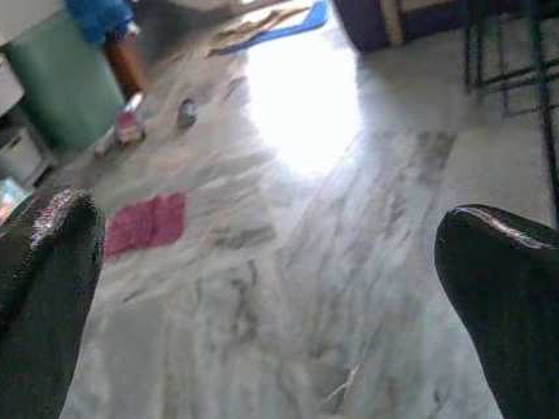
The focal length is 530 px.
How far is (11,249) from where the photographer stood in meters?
0.070

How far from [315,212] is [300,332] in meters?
0.362

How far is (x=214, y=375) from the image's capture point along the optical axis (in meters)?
1.054

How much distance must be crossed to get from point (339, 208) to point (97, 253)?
4.081ft

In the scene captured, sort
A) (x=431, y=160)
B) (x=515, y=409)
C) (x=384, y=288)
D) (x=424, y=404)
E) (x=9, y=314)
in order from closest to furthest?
(x=9, y=314)
(x=515, y=409)
(x=424, y=404)
(x=384, y=288)
(x=431, y=160)

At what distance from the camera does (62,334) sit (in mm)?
79

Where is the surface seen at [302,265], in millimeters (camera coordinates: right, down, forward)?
(51, 125, 1214)

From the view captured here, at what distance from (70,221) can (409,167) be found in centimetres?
133.4

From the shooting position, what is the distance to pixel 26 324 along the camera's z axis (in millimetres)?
64

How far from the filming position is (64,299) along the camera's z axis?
77 millimetres

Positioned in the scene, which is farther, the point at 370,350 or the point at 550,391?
the point at 370,350

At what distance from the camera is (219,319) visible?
116.0cm

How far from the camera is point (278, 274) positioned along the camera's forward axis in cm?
121.4

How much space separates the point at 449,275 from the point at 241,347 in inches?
40.43

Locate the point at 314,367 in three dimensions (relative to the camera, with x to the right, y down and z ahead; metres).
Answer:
(0.064, 0.293, 1.004)

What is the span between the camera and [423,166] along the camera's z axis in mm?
1349

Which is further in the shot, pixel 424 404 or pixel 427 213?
pixel 427 213

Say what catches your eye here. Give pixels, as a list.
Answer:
- green bin (65,70)
